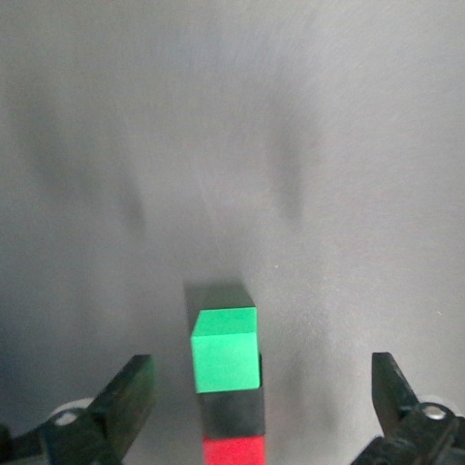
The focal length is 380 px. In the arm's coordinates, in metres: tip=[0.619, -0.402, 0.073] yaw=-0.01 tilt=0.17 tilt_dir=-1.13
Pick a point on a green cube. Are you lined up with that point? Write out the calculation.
Green cube: pixel (225, 336)
Going straight down, the gripper lands at: (262, 305)
Offset right in the image ≈ -0.020 m
Offset up in the image ≈ 0.002 m
Image right, in the arm's axes = (cos(yaw), sin(yaw)) = (cos(-0.01), sin(-0.01)) = (1.000, -0.010)
Image up, in the arm's axes = (-sin(yaw), cos(yaw)) = (0.010, 1.000)
Move = offset right × image right + offset up × image up = -0.020 × (1.000, -0.010) + 0.002 × (0.010, 1.000) = (-0.020, 0.002) m
New position = tip + move = (0.619, -0.402) + (-0.020, 0.002) = (0.599, -0.400) m
Distance to move = √((-0.020)² + 0.002²) = 0.02010 m
Lined up (within 0.02 m)? 0.02010 ≥ 0.02, so no
